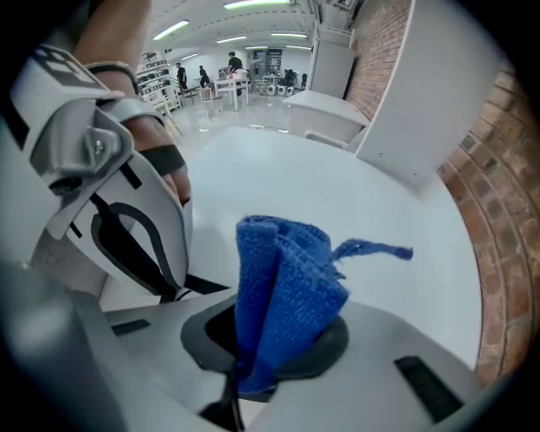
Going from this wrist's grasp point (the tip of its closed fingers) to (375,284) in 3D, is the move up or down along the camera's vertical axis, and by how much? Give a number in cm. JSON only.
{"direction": "down", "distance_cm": 3.1}

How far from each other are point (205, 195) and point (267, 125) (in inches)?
97.59

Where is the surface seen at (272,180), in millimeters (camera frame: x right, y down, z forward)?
(5, -65, 205)

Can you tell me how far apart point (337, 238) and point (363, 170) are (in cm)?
20.3

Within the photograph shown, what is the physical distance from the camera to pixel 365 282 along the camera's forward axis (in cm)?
12.9

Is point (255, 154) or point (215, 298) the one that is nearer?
point (215, 298)

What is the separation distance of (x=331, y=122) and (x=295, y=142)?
585mm

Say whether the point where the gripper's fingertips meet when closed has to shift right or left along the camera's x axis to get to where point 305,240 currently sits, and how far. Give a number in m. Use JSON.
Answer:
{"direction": "right", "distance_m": 0.031}

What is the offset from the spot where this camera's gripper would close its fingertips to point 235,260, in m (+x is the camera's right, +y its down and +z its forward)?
(-0.032, -0.007, 0.033)

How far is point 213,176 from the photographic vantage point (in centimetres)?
20.6

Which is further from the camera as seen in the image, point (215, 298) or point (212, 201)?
point (212, 201)

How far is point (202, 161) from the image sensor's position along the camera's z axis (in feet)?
0.75

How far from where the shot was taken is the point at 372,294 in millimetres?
121

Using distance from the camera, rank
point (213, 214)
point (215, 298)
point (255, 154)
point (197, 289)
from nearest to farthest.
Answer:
point (215, 298), point (197, 289), point (213, 214), point (255, 154)

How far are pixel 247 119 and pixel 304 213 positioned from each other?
283.4 centimetres

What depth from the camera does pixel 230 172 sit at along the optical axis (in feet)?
0.69

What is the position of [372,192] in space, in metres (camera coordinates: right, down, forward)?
(0.203, -0.055, 0.209)

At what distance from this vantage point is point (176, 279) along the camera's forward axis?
0.10m

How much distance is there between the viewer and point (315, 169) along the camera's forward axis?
228 mm

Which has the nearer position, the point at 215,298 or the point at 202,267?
the point at 215,298

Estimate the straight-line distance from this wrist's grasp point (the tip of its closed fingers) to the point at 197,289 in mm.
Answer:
86

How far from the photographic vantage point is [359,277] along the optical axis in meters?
0.13

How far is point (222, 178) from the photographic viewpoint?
20.4cm

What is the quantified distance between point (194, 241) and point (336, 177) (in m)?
0.26

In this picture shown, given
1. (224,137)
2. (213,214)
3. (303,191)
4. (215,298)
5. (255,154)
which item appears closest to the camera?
(215,298)

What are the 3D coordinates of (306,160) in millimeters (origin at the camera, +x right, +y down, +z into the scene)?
(75, -122, 240)

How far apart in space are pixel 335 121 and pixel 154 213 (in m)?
0.90
